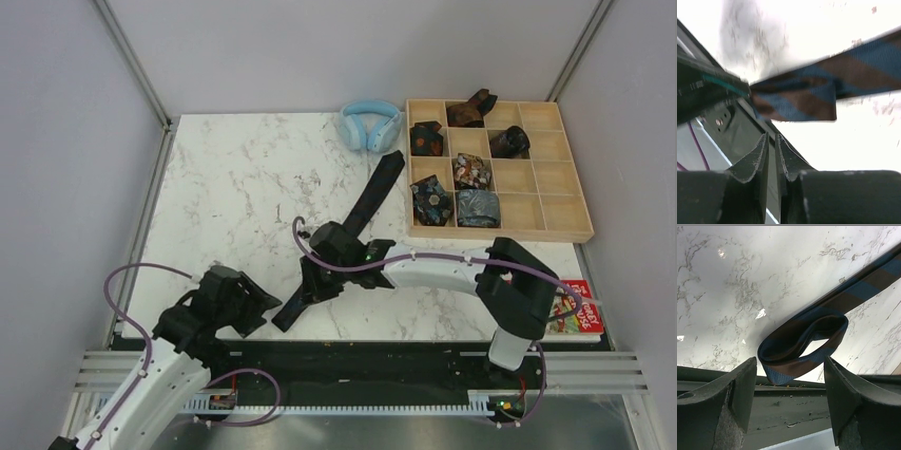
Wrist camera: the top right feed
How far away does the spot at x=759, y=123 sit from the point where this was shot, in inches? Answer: approximately 10.6 in
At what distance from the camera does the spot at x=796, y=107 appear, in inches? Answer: approximately 6.8 in
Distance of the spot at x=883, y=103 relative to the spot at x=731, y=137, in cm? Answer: approximately 23.3 cm
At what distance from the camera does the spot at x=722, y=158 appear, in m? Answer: approximately 0.349 m
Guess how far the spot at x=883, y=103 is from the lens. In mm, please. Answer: approximately 164 mm
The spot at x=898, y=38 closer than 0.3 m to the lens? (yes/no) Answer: yes
